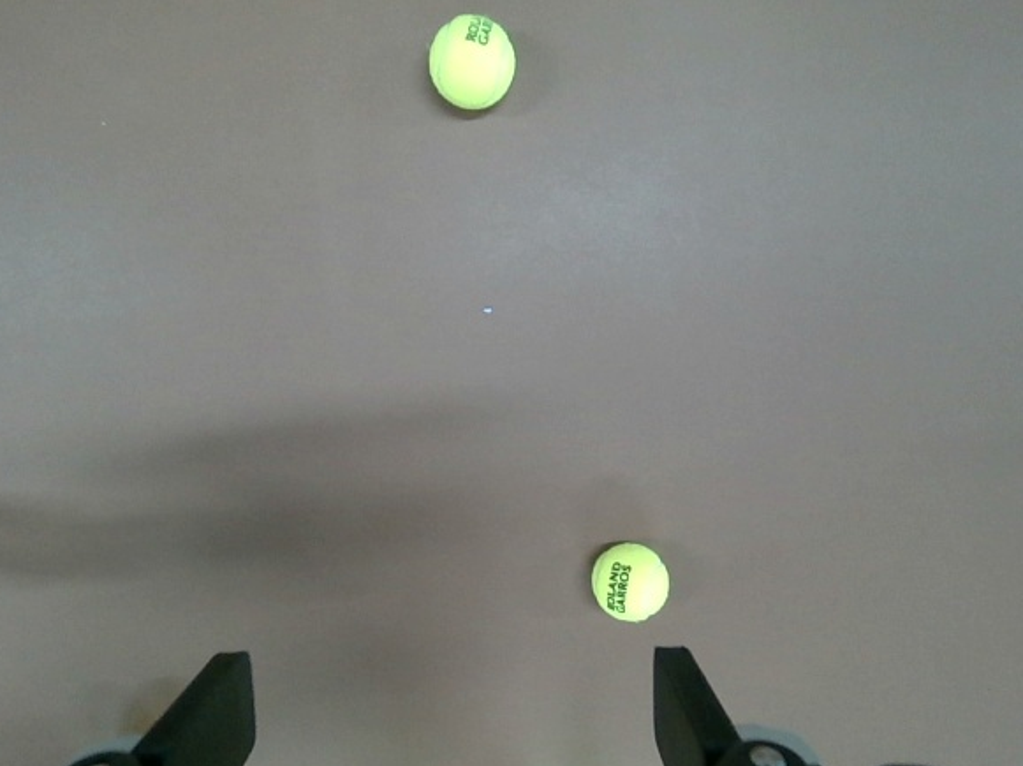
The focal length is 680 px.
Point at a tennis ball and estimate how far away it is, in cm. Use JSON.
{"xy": [472, 51], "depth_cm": 51.5}
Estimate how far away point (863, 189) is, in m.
0.59
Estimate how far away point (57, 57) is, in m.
0.57
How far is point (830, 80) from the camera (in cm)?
57.5
